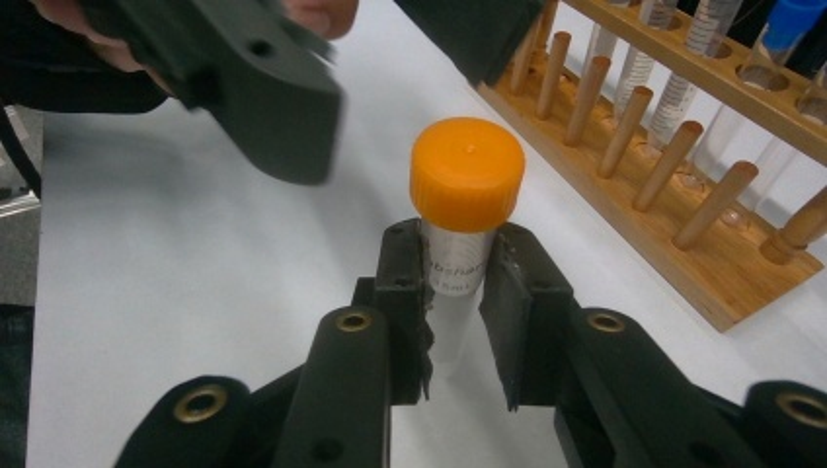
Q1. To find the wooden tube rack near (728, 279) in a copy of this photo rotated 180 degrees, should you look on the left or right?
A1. left

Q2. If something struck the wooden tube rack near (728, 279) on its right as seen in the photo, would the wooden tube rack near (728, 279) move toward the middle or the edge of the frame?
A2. the middle

